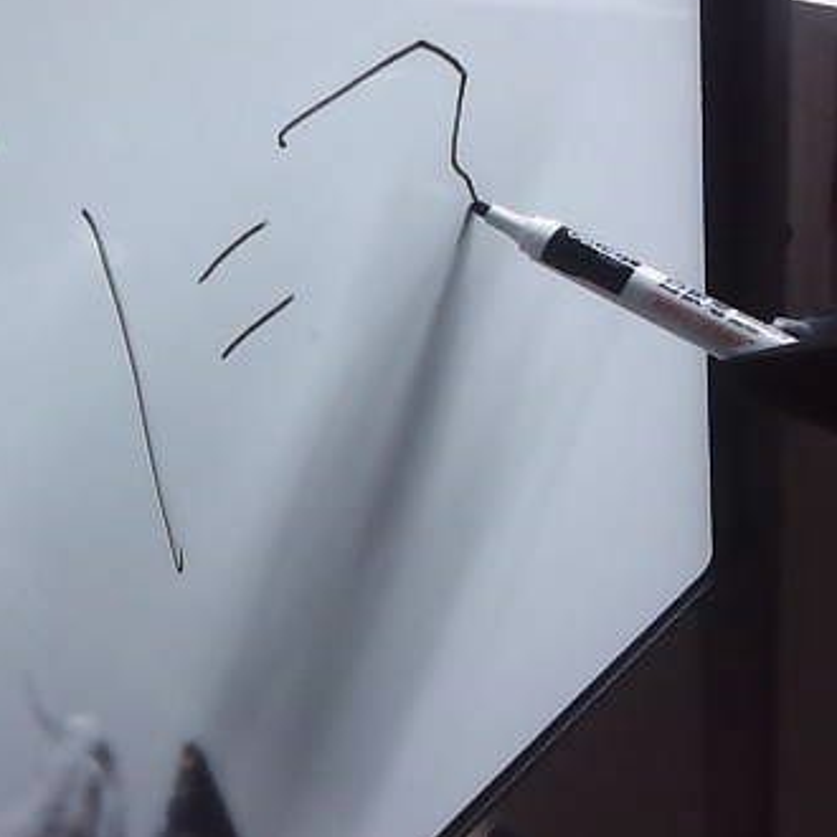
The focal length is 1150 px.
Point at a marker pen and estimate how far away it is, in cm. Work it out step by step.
Position in the image: (724, 330)
Opposite edges: (476, 211), (762, 349)
Size in the image = sqrt((762 - 476)^2 + (349 - 211)^2) = 318 px
Actual size: about 10.3 cm
Depth = focal length * actual size / size in the image = 1150 * 10.3 / 318 = 37.2 cm
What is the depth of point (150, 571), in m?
0.352
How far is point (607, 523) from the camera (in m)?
0.520
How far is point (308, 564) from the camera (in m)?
0.398
